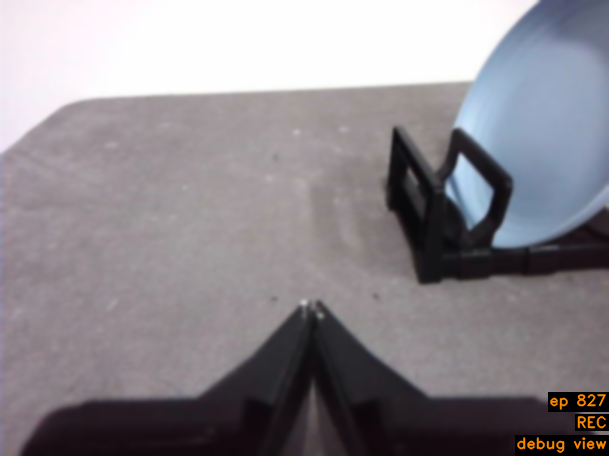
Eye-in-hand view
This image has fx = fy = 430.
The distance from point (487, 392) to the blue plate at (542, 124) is 0.218m.
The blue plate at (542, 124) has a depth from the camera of 0.344m.
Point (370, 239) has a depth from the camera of 0.369m.
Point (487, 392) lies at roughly 0.244m from the camera.
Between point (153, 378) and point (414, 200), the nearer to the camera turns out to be point (153, 378).
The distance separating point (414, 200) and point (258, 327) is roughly 0.158m.
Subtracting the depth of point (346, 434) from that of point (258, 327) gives 0.210m.
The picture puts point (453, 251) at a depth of 0.319m.
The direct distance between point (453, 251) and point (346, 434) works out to 0.261m.
